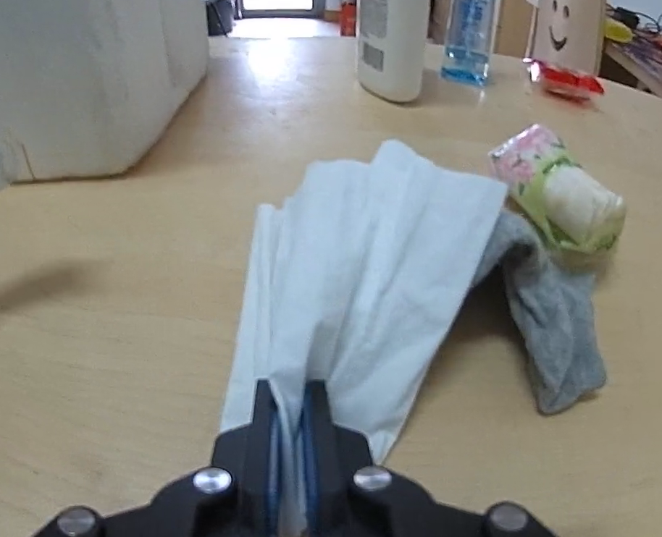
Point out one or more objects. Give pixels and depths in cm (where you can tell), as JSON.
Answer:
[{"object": "folded white paper towel", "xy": [361, 279], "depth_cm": 12.2}, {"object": "small clear blue bottle", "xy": [470, 26]}, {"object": "grey sock", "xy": [553, 323], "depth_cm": 13.2}]

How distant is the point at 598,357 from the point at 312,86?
27.3 centimetres

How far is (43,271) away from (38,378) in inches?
2.40

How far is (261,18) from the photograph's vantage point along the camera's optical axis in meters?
3.252

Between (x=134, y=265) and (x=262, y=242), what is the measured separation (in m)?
0.066

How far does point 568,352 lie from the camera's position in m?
0.128

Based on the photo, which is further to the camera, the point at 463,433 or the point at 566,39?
the point at 566,39

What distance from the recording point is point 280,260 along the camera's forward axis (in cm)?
13.7

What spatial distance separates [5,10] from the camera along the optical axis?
146mm

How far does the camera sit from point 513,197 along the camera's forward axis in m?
0.207

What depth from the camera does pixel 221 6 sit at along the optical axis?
2.714m

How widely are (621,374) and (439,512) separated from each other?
0.405ft

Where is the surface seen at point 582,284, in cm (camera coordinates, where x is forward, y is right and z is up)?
(16.3, 10.5, -0.6)

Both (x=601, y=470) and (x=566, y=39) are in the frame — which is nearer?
(x=601, y=470)

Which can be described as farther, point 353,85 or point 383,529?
point 353,85

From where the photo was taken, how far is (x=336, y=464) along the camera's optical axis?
83 mm

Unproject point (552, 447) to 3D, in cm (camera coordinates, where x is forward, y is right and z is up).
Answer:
(12.6, 7.5, -5.8)

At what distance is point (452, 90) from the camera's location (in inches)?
12.91
